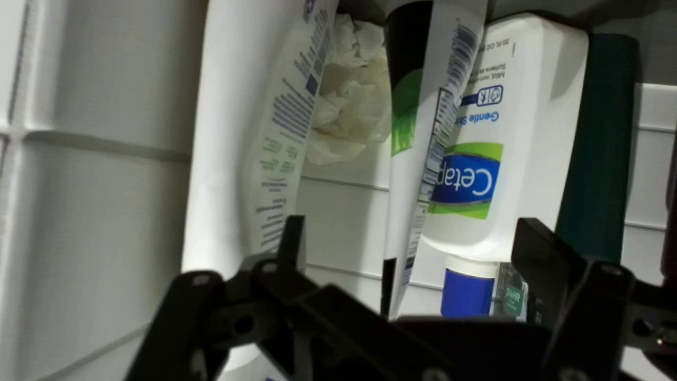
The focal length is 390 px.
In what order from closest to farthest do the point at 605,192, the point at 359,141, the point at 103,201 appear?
the point at 103,201, the point at 605,192, the point at 359,141

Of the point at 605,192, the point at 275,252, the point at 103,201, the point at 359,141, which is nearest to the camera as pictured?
the point at 103,201

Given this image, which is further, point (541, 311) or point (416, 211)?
point (541, 311)

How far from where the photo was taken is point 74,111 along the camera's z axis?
115 millimetres

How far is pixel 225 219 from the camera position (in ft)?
0.476

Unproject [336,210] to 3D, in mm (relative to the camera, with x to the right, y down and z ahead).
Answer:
(-2, 17, 327)

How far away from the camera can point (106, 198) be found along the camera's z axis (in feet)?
0.431

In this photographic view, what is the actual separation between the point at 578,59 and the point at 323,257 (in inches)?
8.85

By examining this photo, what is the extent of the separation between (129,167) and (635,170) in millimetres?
333

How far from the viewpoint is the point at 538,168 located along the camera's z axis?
203 millimetres

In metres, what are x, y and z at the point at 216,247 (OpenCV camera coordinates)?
(-0.046, 0.021, 0.146)

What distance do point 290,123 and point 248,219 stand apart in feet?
0.199

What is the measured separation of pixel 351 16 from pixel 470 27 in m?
0.101

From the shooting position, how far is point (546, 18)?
20.9cm

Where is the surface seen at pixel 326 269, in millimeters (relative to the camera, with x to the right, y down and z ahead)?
(-11, 67, 328)

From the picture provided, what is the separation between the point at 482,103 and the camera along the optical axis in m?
0.222

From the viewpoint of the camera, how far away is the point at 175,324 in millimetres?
91

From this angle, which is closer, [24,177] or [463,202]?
[24,177]

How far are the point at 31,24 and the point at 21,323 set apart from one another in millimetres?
82

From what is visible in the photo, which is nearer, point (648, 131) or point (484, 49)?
point (484, 49)

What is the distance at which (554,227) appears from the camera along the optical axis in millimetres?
210

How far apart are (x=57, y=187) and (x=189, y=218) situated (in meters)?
0.043

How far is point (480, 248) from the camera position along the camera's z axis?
0.709 ft
